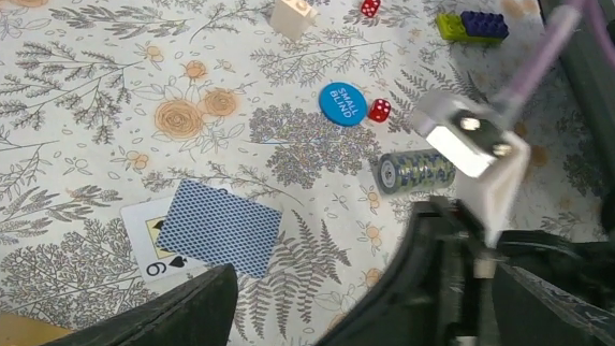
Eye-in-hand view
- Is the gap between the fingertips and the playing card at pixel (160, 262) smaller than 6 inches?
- no
